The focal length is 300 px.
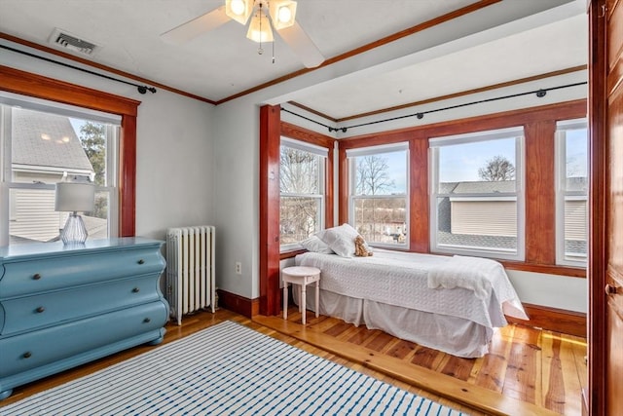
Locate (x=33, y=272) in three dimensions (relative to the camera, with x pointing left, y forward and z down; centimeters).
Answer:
(181, 194, 42)

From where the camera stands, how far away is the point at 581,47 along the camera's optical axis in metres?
2.39

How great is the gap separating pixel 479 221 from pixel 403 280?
1.40 metres

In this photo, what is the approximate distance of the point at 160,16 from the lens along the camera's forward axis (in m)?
1.96

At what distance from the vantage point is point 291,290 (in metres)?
3.67

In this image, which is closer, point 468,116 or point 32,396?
point 32,396

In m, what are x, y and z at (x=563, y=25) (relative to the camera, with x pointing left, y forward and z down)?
(-1.79, 2.11, -1.30)

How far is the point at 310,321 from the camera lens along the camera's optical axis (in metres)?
3.16

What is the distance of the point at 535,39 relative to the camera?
228 centimetres

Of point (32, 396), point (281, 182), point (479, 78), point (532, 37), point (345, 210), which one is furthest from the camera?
point (345, 210)

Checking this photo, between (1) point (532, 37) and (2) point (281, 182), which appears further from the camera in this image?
(2) point (281, 182)

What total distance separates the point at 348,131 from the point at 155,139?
8.57 feet

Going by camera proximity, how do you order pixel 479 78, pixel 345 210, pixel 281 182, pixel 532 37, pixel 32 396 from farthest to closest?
pixel 345 210
pixel 281 182
pixel 479 78
pixel 532 37
pixel 32 396

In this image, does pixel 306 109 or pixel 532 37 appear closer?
pixel 532 37

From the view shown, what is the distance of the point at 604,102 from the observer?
126 centimetres

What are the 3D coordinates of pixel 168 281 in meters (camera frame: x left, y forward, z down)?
(1.50, 3.12, 0.77)

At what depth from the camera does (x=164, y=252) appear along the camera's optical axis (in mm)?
3145

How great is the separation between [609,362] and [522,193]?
2325 millimetres

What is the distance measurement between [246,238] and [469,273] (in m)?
2.17

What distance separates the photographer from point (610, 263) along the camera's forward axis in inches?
47.3

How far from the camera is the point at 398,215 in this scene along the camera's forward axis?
4.07 m

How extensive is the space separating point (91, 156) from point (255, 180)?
1.51m

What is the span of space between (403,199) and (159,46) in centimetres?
319
